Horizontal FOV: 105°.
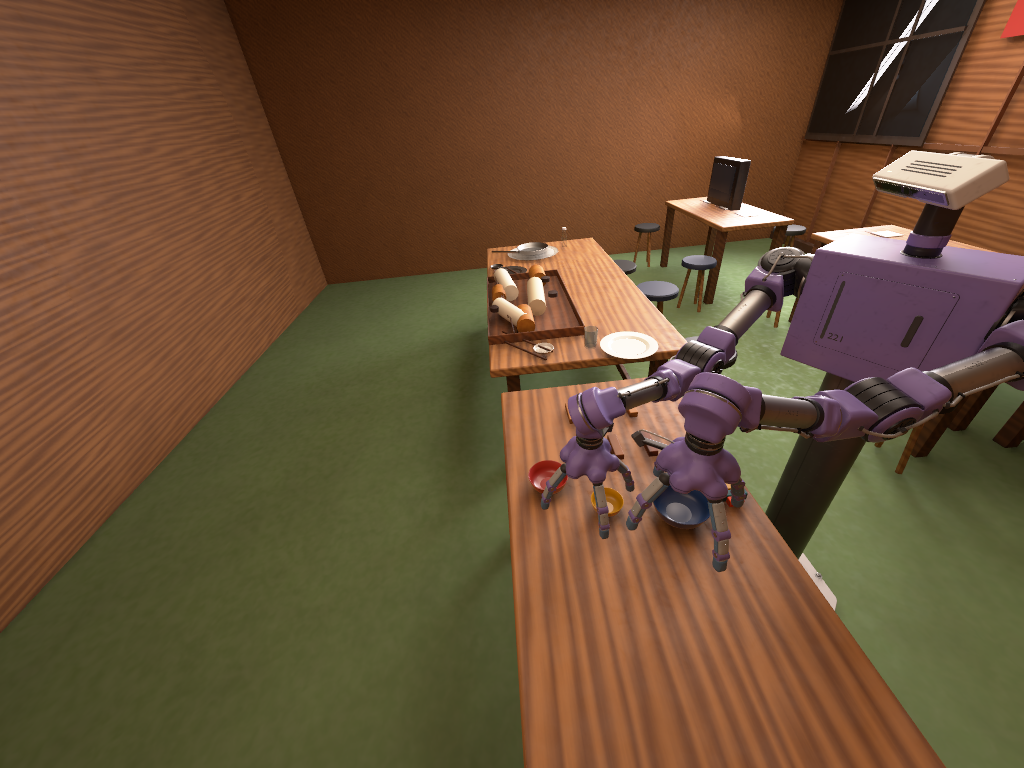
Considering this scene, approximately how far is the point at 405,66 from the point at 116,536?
4.904m

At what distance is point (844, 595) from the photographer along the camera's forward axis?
1613 mm

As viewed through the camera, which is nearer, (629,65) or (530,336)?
(530,336)

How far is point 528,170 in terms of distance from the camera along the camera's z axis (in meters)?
4.901

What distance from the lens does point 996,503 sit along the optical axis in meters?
1.892

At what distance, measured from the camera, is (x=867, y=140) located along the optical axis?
398.5 centimetres

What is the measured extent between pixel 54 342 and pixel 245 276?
1845 mm

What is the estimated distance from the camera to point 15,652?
5.628 feet

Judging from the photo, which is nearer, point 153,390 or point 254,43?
point 153,390

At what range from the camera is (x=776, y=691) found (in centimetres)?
74.5

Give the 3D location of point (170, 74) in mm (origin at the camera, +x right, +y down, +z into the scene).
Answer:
(-2728, -2473, 3126)

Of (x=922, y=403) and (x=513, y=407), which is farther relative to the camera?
(x=513, y=407)

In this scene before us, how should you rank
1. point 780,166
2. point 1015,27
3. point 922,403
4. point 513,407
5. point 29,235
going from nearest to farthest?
point 922,403 < point 513,407 < point 29,235 < point 1015,27 < point 780,166

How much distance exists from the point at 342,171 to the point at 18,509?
4327 mm

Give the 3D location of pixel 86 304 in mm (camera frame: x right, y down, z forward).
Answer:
(-2515, -470, 2313)

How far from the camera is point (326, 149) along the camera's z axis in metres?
4.649

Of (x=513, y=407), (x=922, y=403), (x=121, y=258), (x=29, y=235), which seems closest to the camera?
(x=922, y=403)

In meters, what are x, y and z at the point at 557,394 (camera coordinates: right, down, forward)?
(0.184, 0.043, 1.585)

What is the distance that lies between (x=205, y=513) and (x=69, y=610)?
2.019ft

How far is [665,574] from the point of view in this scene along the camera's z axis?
947mm

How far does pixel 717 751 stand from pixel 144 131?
14.609 feet

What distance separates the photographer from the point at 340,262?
17.691 ft

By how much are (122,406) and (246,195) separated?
2520 millimetres
